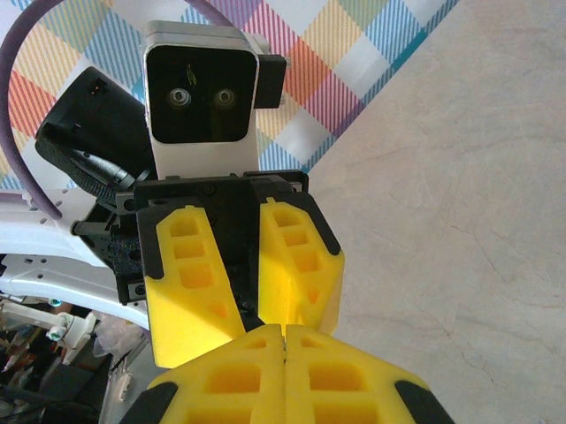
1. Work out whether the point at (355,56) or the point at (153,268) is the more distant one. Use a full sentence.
Comparing the point at (355,56) with the point at (153,268), the object at greater depth is the point at (355,56).
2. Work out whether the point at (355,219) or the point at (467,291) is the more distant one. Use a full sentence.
Comparing the point at (355,219) with the point at (467,291), the object at greater depth is the point at (355,219).
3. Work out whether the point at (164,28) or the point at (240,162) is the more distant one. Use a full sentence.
Comparing the point at (164,28) with the point at (240,162), the object at greater depth is the point at (240,162).
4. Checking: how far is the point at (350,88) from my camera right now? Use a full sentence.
From where the picture was taken, the point at (350,88) is about 27.1 inches away.
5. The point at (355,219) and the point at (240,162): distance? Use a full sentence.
The point at (355,219) and the point at (240,162) sit about 13.4 inches from each other.
